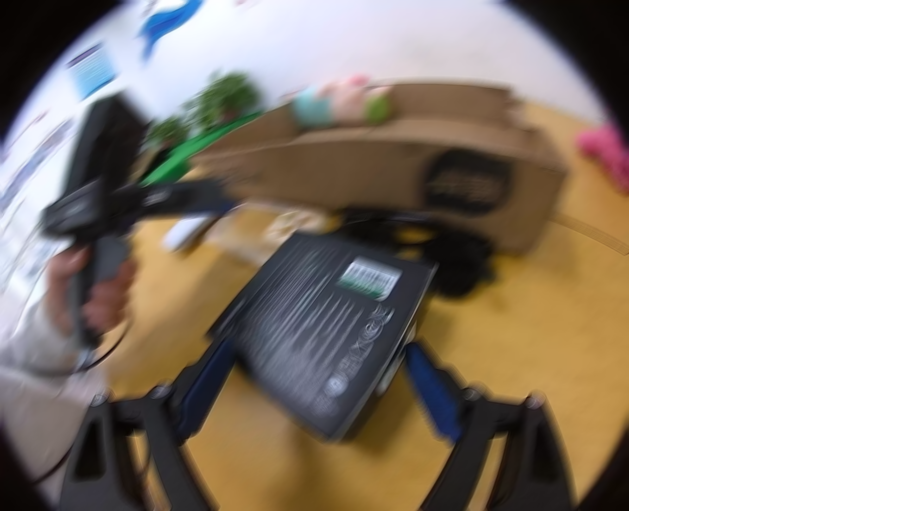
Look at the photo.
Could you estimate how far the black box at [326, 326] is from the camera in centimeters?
11.6 centimeters

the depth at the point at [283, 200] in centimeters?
26.8 centimeters

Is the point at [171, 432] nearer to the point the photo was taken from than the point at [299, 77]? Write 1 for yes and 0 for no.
1

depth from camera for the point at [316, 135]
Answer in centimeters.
41.5 centimeters

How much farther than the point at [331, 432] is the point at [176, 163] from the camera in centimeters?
86.2 centimeters

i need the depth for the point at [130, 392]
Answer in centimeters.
17.2 centimeters

